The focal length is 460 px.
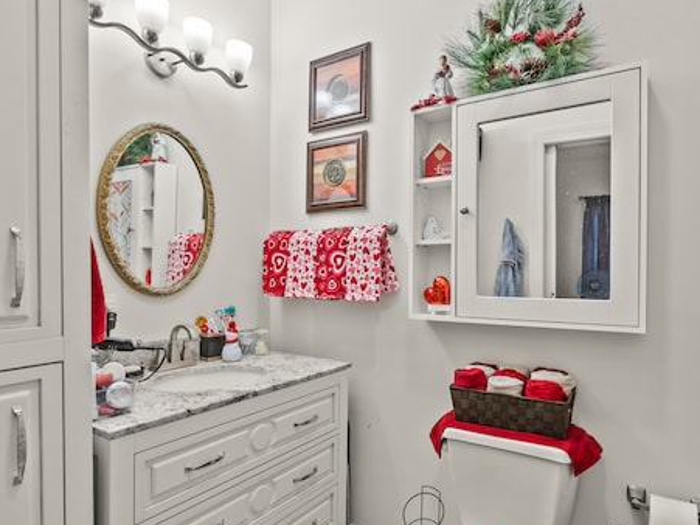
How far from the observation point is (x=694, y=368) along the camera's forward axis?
135 cm

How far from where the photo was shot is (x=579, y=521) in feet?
5.04

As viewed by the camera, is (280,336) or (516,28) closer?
(516,28)

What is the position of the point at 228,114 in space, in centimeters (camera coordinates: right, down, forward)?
(-55, -69, 223)

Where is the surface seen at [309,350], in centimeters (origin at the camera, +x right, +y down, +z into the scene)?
(-19, 42, 224)

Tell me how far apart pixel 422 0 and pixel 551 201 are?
104 cm

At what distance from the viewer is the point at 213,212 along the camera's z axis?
2.14m

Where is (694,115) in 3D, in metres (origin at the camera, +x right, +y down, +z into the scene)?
(1.06, -0.45, 1.37)

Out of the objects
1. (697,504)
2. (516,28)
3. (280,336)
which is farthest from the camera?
(280,336)

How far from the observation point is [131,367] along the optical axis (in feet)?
5.64

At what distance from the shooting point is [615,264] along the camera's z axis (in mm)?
1398

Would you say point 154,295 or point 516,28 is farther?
point 154,295

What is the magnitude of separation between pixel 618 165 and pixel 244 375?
1.59 m

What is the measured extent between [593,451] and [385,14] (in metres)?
1.90

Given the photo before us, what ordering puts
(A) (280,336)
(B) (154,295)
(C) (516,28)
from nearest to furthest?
(C) (516,28) < (B) (154,295) < (A) (280,336)

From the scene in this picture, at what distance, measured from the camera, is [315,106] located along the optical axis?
2235 mm

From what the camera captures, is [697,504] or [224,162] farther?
[224,162]

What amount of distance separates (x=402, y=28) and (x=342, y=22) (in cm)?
34

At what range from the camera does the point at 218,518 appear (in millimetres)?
1449

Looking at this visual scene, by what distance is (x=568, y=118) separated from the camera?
4.92ft

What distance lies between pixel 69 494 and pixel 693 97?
2010 millimetres

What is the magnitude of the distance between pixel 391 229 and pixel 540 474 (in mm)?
1073

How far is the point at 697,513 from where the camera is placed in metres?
1.27
